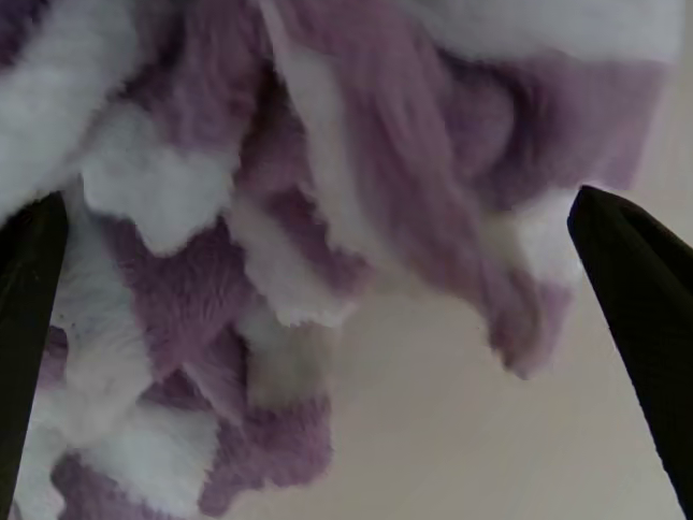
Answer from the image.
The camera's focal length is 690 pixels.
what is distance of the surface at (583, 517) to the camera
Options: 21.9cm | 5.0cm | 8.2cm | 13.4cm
21.9cm
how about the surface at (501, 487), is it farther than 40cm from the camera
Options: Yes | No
No
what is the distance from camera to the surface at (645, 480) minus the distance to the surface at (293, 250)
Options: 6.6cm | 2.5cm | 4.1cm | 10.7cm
10.7cm
